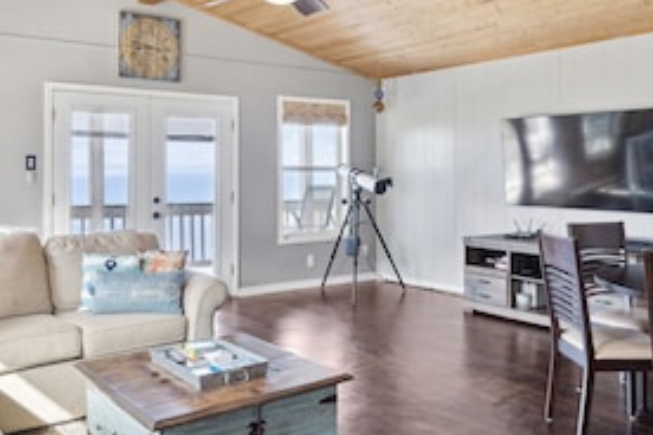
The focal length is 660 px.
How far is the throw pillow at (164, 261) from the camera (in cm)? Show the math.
Edge pixels: (141, 261), (187, 261)
Actual size ≈ 25.7 cm
Size in pixels = 187 - 141 = 46 px
Distance from the camera = focal length · actual size / size in pixels = 660 · 25.7 / 46 = 368.7 cm
